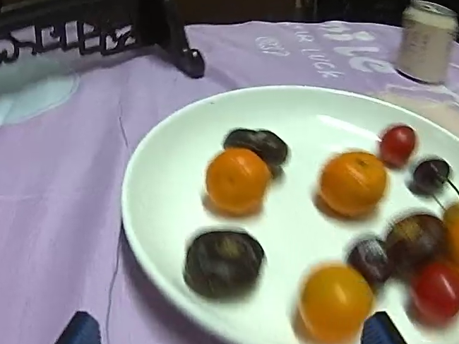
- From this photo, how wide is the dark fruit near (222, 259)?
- Best guess: 3.8 cm.
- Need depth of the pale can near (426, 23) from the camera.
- Around 42.3 cm.
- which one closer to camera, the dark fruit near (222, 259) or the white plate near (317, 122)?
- It's the dark fruit.
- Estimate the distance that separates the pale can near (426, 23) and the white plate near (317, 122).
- About 22.0 cm apart.
